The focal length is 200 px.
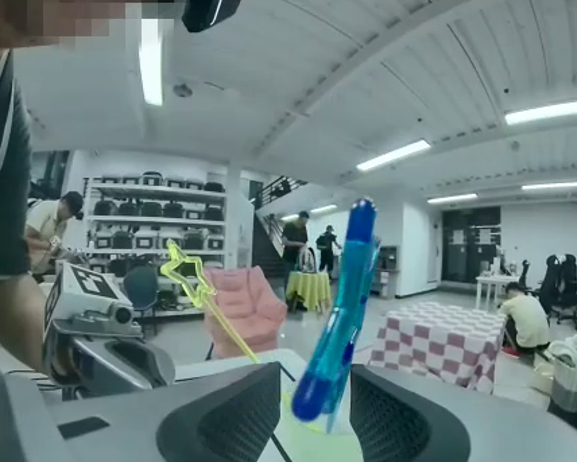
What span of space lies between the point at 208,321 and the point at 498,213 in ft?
21.658

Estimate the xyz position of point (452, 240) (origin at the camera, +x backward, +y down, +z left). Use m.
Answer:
(-4.741, 0.128, -4.636)

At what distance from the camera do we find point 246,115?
108.35 inches

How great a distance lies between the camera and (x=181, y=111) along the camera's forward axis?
259.1cm

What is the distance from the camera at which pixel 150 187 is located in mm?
2650

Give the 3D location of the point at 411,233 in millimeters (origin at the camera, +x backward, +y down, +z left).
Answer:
(-4354, -5, -2925)

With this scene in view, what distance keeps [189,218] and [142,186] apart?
0.804 metres

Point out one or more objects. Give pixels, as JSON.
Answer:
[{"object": "yellow star stick", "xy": [193, 275]}, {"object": "blue star stick", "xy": [347, 302]}]

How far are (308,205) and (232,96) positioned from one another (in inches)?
149.56

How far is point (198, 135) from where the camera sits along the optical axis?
3240 mm

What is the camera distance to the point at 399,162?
341.7cm

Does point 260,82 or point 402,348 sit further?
point 260,82

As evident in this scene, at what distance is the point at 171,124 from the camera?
286.1 cm

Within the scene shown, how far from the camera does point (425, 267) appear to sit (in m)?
4.570

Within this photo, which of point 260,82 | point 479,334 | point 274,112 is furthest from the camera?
point 274,112

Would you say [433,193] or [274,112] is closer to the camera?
[274,112]

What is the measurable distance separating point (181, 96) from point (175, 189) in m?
1.351

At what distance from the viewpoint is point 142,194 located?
2798 millimetres
